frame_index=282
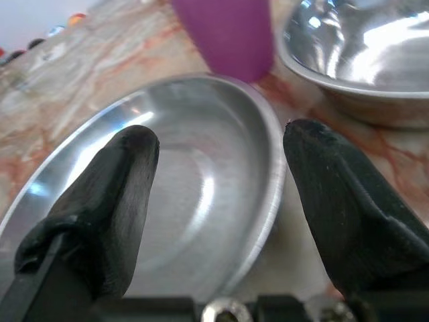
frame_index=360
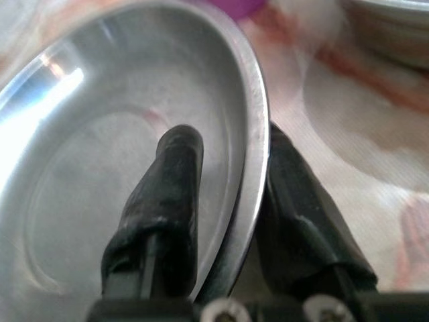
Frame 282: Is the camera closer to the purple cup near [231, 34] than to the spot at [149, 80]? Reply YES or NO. YES.
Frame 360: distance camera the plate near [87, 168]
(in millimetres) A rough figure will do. Its depth is about 152 millimeters.
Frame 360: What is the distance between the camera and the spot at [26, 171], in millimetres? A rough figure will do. The spot at [26, 171] sits about 167 millimeters away.
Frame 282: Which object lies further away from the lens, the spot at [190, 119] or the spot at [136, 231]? The spot at [190, 119] is the farther one.
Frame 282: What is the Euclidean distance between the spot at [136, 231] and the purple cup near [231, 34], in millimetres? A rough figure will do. Approximately 150 millimeters.
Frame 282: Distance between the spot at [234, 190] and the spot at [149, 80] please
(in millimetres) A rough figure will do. About 193 millimeters, straight-line.
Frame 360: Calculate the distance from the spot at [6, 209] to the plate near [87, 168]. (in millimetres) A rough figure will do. It's about 54 millimeters.
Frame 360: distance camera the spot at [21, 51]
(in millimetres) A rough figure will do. 268 millimeters.
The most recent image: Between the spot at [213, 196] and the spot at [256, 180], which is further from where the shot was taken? Farther: the spot at [213, 196]
